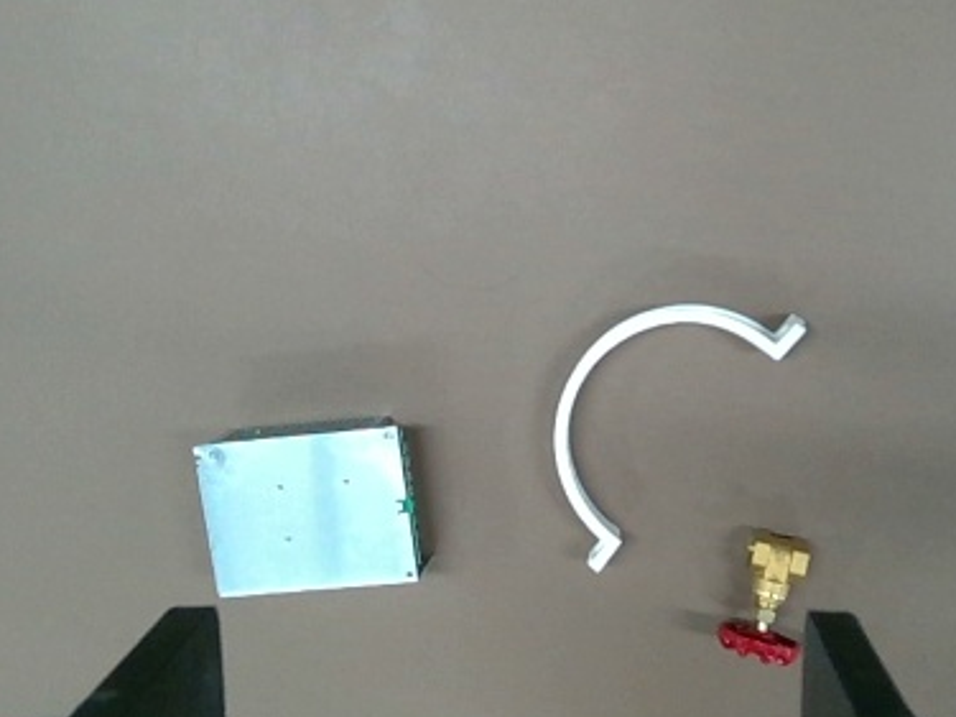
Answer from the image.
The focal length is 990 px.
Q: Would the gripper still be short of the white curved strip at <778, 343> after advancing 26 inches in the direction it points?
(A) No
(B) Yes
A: (A) No
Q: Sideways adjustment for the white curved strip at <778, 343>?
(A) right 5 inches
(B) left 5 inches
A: (A) right 5 inches
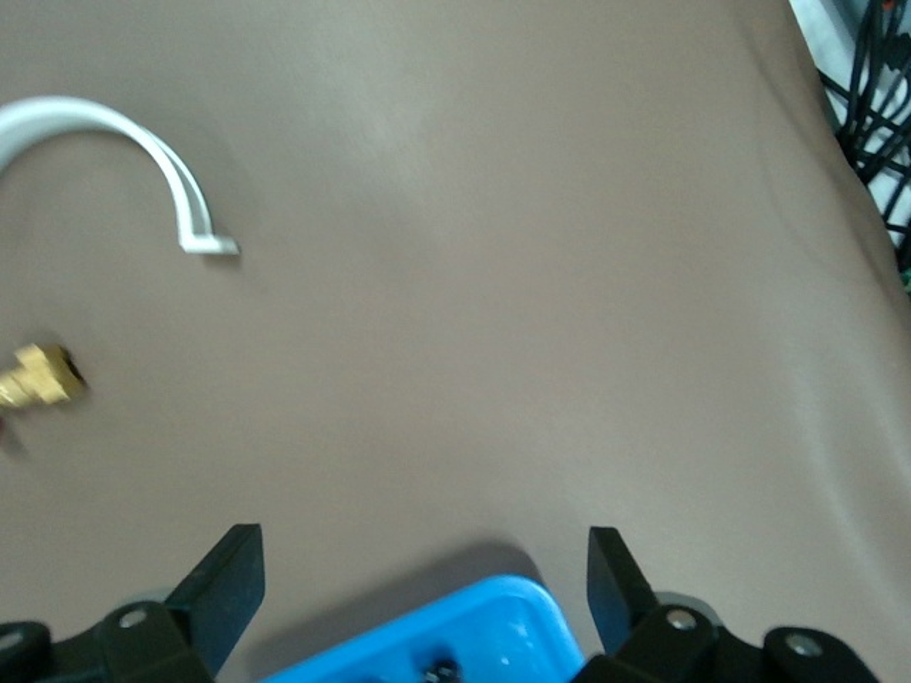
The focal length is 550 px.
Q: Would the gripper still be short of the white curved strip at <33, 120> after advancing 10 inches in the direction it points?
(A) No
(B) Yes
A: (A) No
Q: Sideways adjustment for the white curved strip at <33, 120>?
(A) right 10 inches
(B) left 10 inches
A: (B) left 10 inches
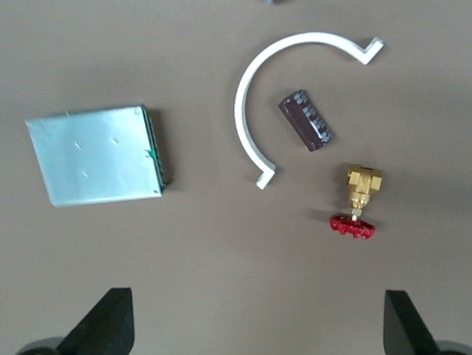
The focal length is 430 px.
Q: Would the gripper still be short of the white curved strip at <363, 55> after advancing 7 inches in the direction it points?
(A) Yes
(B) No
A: (A) Yes
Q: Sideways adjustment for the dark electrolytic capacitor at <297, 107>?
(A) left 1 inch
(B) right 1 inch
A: (B) right 1 inch
